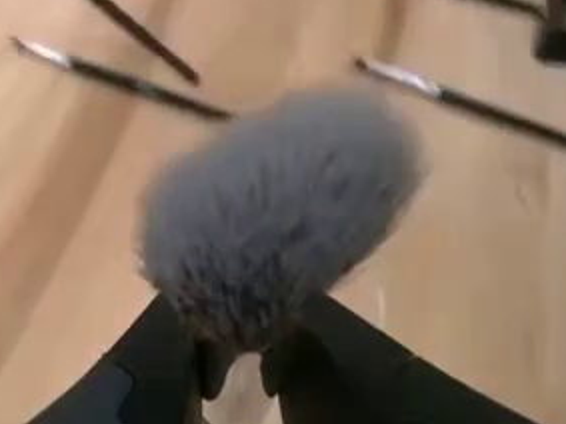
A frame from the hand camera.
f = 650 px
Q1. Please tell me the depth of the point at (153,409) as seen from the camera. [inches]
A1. Approximately 2.5 in.

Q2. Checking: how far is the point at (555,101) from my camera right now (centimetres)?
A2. The camera is 37.0 cm from the point at (555,101).

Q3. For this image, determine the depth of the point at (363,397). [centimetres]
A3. 6.8 cm or so.

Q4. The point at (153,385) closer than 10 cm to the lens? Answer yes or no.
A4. yes

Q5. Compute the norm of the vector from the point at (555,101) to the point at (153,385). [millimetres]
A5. About 350 mm, straight-line.

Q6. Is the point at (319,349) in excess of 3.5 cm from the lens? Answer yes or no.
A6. yes

